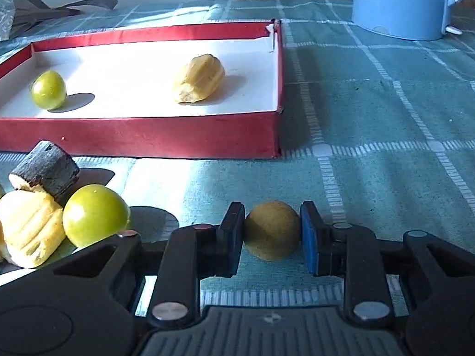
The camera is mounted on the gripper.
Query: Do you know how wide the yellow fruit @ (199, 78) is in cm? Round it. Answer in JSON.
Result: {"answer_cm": 5}
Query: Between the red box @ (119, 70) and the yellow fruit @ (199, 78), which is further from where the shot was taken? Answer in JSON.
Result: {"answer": "red box"}
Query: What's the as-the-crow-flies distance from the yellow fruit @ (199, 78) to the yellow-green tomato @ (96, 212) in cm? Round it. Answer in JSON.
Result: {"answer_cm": 15}
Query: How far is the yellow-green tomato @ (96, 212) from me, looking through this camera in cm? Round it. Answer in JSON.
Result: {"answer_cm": 14}
